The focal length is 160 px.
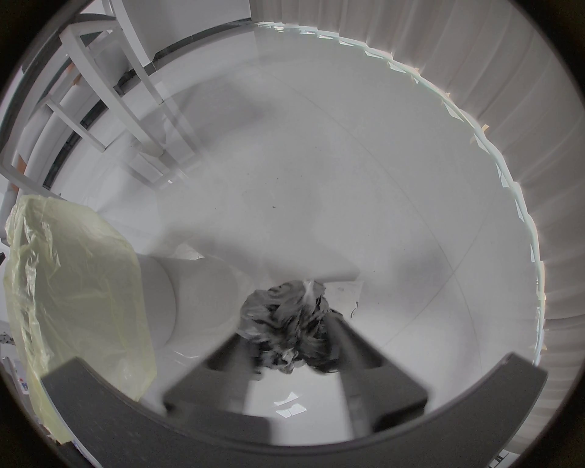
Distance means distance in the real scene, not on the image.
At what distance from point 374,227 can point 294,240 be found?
13.6 cm

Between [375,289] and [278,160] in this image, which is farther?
[278,160]

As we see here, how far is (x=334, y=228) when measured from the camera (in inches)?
9.75

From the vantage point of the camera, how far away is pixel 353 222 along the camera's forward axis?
9.83 inches

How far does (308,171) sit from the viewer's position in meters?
0.275

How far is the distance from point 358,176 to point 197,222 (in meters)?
0.306

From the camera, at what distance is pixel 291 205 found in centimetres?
25.9

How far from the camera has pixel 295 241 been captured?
0.800 ft

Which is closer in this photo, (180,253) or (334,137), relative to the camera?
(180,253)

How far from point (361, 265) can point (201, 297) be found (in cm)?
26.2

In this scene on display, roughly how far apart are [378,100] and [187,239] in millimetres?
606

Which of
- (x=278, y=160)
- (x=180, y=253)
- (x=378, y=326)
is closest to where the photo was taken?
(x=378, y=326)

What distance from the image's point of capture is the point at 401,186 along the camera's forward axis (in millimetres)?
267

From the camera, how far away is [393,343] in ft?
0.651

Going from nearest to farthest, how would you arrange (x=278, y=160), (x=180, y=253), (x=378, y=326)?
(x=378, y=326) → (x=180, y=253) → (x=278, y=160)

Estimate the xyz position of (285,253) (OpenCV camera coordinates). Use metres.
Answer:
(-0.011, 0.028, 0.240)

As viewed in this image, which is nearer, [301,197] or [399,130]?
[301,197]

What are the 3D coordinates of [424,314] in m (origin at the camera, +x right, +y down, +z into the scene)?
(0.231, 0.139, 0.207)

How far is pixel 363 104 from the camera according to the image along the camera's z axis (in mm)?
334

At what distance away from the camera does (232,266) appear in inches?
9.29

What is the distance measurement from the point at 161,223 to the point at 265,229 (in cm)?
21.8

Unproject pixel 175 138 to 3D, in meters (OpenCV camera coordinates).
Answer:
(-0.308, -0.253, 0.316)

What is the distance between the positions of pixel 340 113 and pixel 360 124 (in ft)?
0.190
